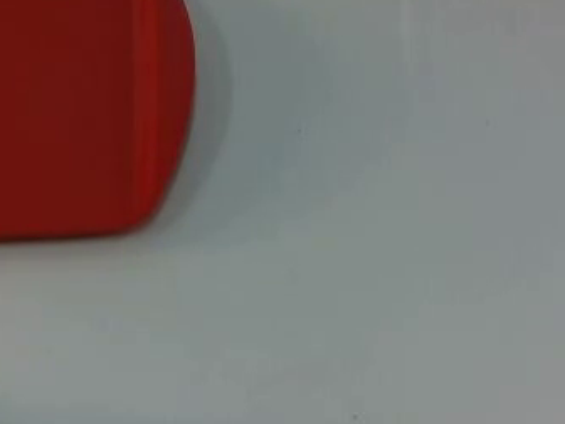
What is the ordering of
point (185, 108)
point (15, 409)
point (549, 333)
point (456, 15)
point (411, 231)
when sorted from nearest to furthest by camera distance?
point (15, 409)
point (549, 333)
point (411, 231)
point (185, 108)
point (456, 15)

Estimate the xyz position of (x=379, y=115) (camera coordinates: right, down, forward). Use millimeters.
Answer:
(56, -56, 606)

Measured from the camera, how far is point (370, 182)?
0.566m

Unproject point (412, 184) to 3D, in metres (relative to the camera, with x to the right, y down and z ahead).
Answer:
(0.071, -0.015, 0.566)

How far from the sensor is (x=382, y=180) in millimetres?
568

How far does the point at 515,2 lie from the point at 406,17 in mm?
72

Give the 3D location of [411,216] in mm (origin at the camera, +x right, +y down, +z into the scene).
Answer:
(68, 2, 548)

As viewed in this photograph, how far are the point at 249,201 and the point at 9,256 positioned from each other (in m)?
0.130

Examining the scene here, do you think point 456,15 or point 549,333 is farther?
point 456,15

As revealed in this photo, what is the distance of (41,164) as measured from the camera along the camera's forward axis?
1.871 feet

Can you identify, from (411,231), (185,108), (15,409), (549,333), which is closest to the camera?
(15,409)

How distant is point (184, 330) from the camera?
1.612 ft

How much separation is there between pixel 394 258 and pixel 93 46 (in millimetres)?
248

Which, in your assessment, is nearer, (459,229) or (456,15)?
(459,229)

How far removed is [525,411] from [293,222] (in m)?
0.156

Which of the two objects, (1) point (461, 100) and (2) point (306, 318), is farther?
(1) point (461, 100)

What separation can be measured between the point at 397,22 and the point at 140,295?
0.270m

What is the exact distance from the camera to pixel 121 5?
2.227 feet

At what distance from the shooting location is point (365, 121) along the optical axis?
602mm

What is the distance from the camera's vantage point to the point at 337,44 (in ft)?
2.146

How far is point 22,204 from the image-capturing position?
0.547 metres

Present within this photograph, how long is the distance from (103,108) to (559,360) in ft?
0.968

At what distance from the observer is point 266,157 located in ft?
1.901
